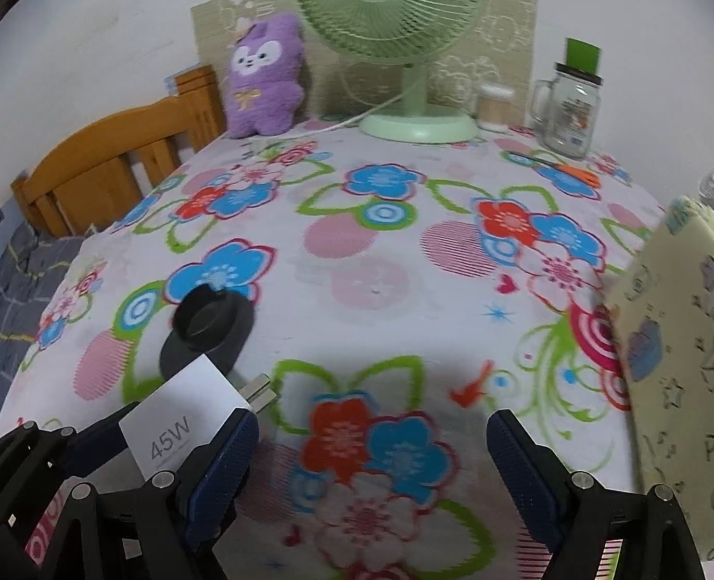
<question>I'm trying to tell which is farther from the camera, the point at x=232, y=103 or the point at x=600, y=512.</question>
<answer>the point at x=232, y=103</answer>
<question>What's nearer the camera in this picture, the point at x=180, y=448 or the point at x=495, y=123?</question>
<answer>the point at x=180, y=448</answer>
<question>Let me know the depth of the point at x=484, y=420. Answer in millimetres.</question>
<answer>129 millimeters</answer>
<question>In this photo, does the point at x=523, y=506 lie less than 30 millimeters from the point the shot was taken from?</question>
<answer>nope</answer>
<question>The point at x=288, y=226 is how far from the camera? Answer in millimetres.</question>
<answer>249 millimeters</answer>
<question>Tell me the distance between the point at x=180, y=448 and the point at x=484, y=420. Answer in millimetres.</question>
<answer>132 millimeters</answer>
